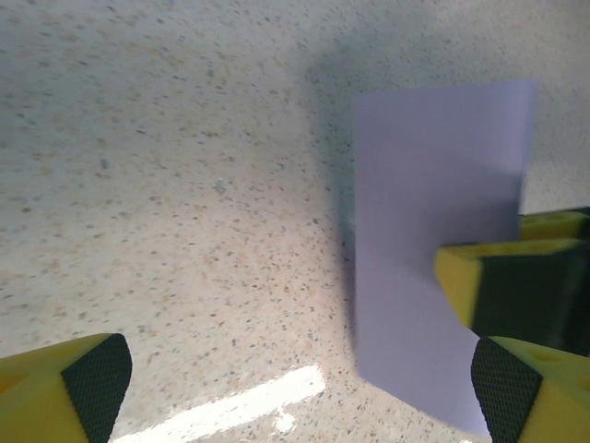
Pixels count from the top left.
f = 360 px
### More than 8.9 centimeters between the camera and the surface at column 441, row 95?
Yes.

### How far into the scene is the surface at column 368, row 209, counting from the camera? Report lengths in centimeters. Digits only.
21.7

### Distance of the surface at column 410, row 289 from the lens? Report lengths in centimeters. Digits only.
21.1

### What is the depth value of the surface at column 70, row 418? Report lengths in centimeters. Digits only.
7.1

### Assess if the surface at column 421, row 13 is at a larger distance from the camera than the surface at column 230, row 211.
Yes.

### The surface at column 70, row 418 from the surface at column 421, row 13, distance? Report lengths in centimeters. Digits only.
38.9

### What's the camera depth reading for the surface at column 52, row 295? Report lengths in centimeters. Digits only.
17.2

